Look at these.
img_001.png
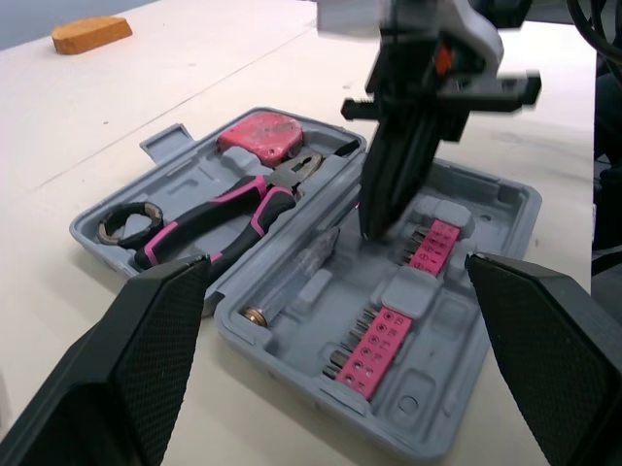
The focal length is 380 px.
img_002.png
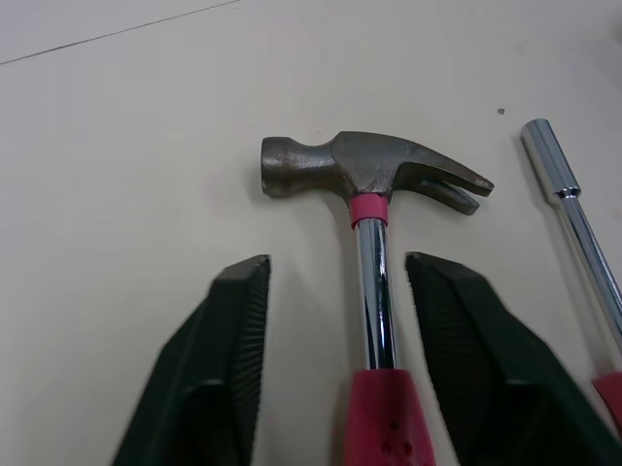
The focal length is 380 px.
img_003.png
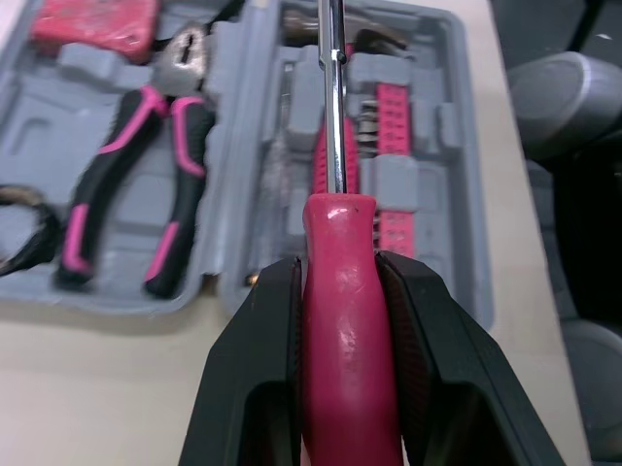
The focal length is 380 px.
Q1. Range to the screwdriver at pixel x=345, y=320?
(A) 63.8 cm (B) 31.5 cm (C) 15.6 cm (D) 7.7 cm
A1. D

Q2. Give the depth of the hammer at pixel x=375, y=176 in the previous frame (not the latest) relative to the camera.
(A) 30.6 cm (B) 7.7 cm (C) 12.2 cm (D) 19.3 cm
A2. C

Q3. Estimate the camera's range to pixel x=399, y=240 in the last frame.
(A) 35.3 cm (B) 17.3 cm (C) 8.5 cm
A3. B

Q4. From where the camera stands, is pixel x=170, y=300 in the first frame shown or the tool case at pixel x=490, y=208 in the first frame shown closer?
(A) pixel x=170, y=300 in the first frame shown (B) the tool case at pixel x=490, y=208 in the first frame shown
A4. A

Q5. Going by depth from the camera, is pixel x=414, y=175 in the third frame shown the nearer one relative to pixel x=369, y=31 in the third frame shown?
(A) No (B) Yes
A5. B

